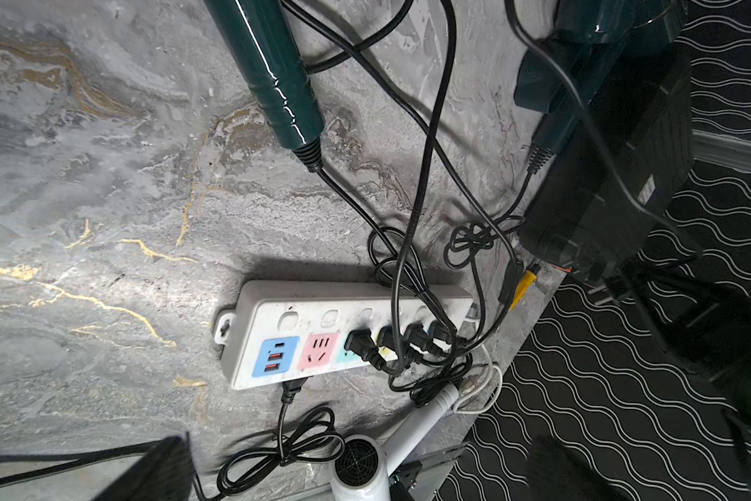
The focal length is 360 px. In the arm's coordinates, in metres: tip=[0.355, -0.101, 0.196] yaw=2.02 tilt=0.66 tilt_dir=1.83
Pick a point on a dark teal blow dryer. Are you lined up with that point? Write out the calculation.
Dark teal blow dryer: at (265, 61)
Where the gripper would land if it went straight down: (174, 201)
Offset right in the picture ≈ 0.054 m
Offset up in the picture ≈ 0.071 m
Picture right, in the arm's axes = (cos(yaw), sin(yaw)) = (cos(2.02), sin(2.02)) = (-0.434, 0.901)
Picture up, in the arm's axes = (-sin(yaw), cos(yaw)) = (-0.901, -0.434)
Move = offset right × picture right + offset up × picture up = 0.054 × (-0.434, 0.901) + 0.071 × (-0.901, -0.434) = (-0.087, 0.018) m
Goal = tip + move = (0.355, -0.101) + (-0.087, 0.018) = (0.268, -0.083) m
Distance to move = √((-0.087)² + 0.018²) = 0.089 m
Lined up (within 0.02 m)? 0.089 ≥ 0.02, so no
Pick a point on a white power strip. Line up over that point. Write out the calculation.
White power strip: at (300, 308)
Where the gripper would land if it went straight down: (174, 201)
Offset right in the picture ≈ 0.059 m
Offset up in the picture ≈ -0.090 m
Picture right, in the arm's axes = (cos(yaw), sin(yaw)) = (cos(2.02), sin(2.02)) = (-0.434, 0.901)
Picture up, in the arm's axes = (-sin(yaw), cos(yaw)) = (-0.901, -0.434)
Move = offset right × picture right + offset up × picture up = 0.059 × (-0.434, 0.901) + (-0.090) × (-0.901, -0.434) = (0.055, 0.092) m
Goal = tip + move = (0.355, -0.101) + (0.055, 0.092) = (0.410, -0.009) m
Distance to move = √(0.055² + 0.092²) = 0.107 m
Lined up before the move (within 0.02 m)? 0.107 ≥ 0.02, so no
